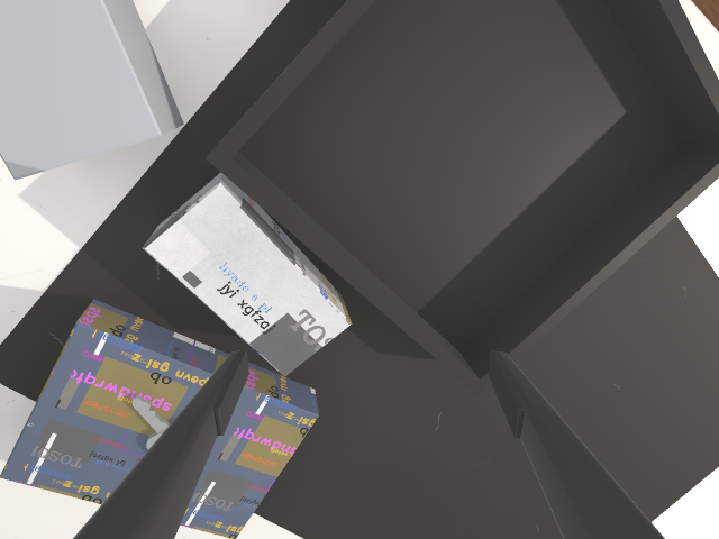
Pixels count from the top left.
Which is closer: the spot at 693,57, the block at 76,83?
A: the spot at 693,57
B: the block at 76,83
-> B
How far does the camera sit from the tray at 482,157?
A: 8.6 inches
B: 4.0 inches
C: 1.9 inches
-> A
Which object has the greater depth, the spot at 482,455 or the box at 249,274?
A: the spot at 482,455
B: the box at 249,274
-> A
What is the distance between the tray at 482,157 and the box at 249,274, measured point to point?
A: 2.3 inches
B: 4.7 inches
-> B
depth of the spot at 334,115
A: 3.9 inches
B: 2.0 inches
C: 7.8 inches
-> C
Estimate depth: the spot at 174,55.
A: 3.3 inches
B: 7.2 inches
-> B
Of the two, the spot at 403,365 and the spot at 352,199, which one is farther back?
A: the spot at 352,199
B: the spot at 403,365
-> B
